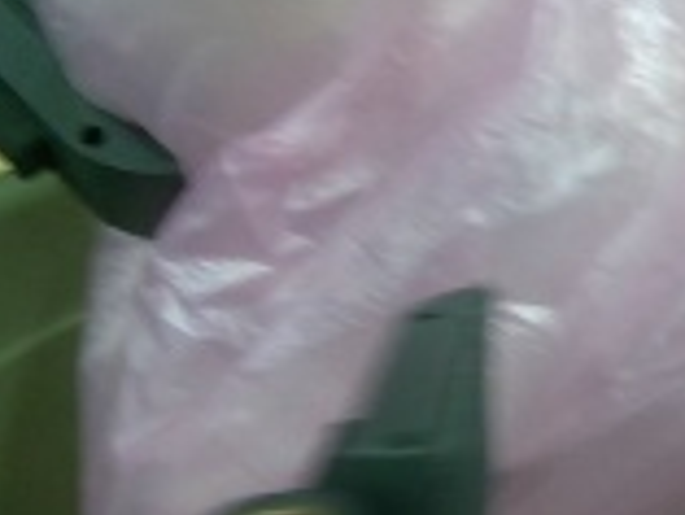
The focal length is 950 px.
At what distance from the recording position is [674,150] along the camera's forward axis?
94 millimetres

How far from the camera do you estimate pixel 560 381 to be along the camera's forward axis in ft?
0.295

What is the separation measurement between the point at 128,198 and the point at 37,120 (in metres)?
0.014

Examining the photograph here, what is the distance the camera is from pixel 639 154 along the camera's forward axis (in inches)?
3.74

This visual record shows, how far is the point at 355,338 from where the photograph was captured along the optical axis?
0.110m

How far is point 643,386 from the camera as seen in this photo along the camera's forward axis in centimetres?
8.6

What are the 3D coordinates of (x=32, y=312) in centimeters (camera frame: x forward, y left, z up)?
(18.7, 5.3, -1.0)

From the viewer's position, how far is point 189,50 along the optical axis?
0.402 feet

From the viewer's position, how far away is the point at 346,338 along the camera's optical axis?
111 mm

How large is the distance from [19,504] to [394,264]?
122mm

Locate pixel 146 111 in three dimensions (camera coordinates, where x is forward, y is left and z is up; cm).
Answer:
(12.5, 2.3, 1.8)

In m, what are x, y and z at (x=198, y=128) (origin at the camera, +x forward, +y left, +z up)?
(0.127, 0.017, 0.016)

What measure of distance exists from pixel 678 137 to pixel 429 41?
0.123 ft

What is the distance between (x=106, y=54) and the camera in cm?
12.1

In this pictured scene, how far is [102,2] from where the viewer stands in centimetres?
12.0
